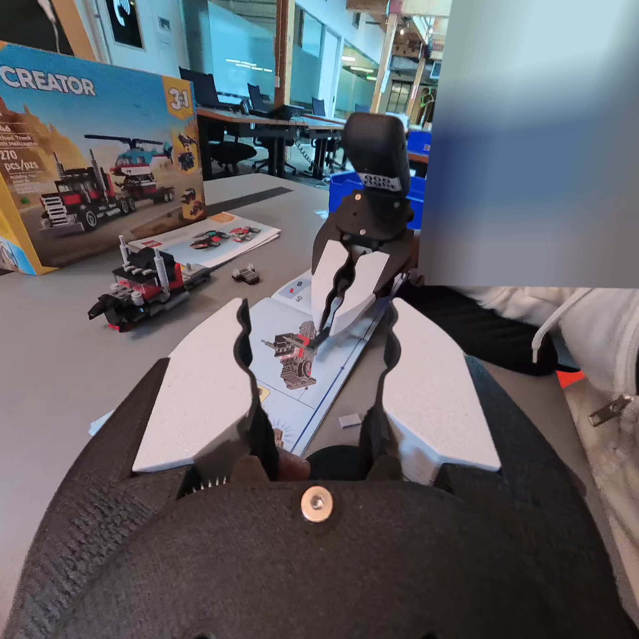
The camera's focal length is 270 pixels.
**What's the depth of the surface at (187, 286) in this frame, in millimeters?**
306 mm or so.

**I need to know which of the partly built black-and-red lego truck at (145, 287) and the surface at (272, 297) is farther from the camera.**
The surface at (272, 297) is further.

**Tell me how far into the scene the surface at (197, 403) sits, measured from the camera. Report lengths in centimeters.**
7.3 cm.

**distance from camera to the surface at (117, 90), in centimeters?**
Roughly 29.6 cm from the viewpoint.

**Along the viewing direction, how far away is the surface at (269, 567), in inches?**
Looks like 1.7 in.

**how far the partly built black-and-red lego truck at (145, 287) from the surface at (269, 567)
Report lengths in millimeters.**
They're about 264 mm apart.

